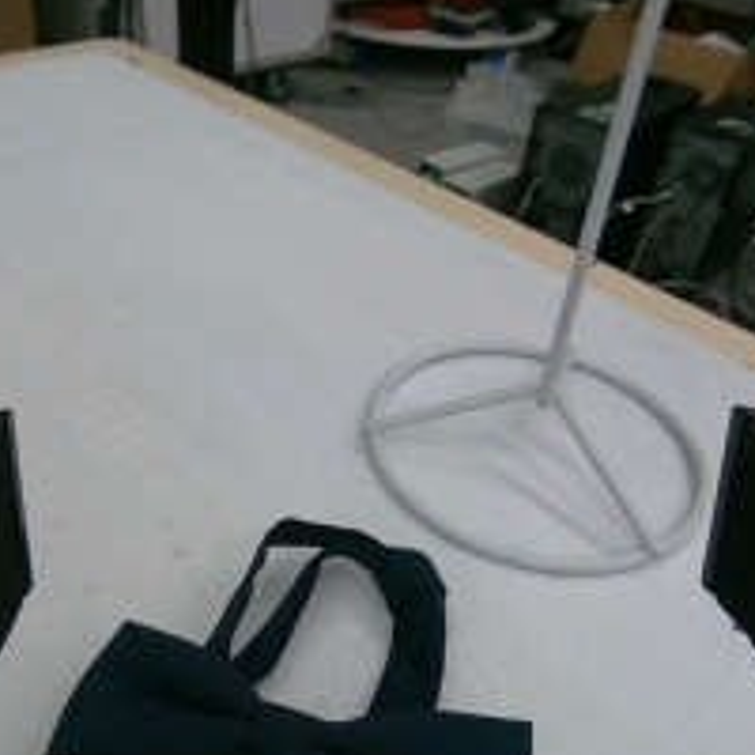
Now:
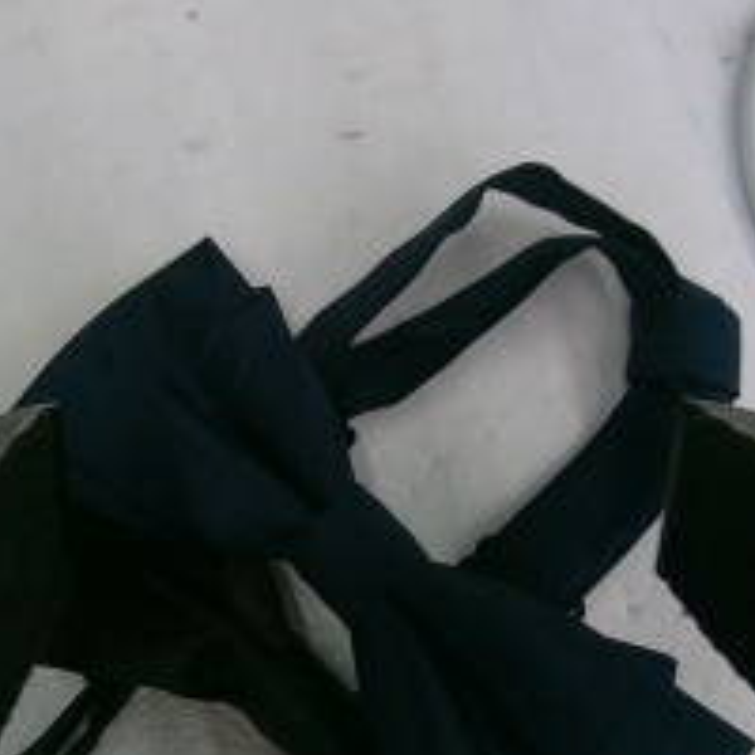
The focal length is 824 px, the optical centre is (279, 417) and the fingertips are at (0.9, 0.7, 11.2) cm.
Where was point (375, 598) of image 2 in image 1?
[305, 753]
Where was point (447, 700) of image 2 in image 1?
out of view
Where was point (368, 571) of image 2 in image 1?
[293, 737]
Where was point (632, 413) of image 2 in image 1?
[401, 624]
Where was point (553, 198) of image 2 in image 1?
[302, 536]
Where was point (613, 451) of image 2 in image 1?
[402, 651]
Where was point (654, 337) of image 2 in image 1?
[390, 580]
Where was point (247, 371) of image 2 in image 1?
[179, 672]
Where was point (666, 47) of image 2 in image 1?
[325, 453]
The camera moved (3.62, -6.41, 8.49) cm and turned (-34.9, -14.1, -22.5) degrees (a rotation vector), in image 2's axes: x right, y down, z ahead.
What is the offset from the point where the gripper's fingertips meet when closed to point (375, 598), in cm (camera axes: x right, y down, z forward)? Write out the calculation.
In image 1: (305, 753)
Lens distortion: small
With the camera's turn undone = (305, 753) rotated by (34.9, 14.1, 22.5) degrees = (477, 269)
Parallax in y = 269 - 598 = -329 px
Pixels from centre = 269 - 417 = -148 px
Depth = (focal length · move down - pixels from centre · move ahead) / parallax = (824 · (-6.41) - (-148) · 8.49) / (-329) = (-5281.84 - (-1256.52)) / (-329) = -4025.32 / (-329) = 12.2 cm
Right of the camera = (x - centre x) · depth / focal length = (375 - 279) · 12.2 / 824 = 1.4 cm
Down from the camera = (y - centre y) · depth / focal length = (598 - 417) · 12.2 / 824 = 2.7 cm
Offset = (right, down, depth) - fingertips = (1.4, 2.7, 12.2) - (0.9, 0.7, 11.2) = (0.5, 2.0, 1.0) cm
Between the fingers? no
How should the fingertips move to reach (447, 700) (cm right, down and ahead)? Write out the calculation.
In image 1: out of view, so can't triangulate
Estimated depth ≈ 12.0 cm
Right of the camera = (x - centre x) · depth / focal length = (447 - 279) · 12.0 / 824 = 2.4 cm
Down from the camera = (y - centre y) · depth / focal length = (700 - 417) · 12.0 / 824 = 4.1 cm
Offset = (right, down, depth) - fingertips = (2.4, 4.1, 12.0) - (0.9, 0.7, 11.2) = (1.5, 3.4, 0.8) cm
Between the fingers? no
